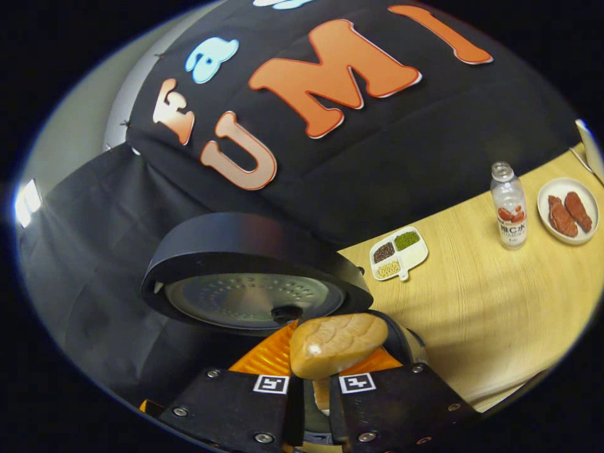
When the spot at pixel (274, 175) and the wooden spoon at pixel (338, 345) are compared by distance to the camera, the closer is the wooden spoon at pixel (338, 345).
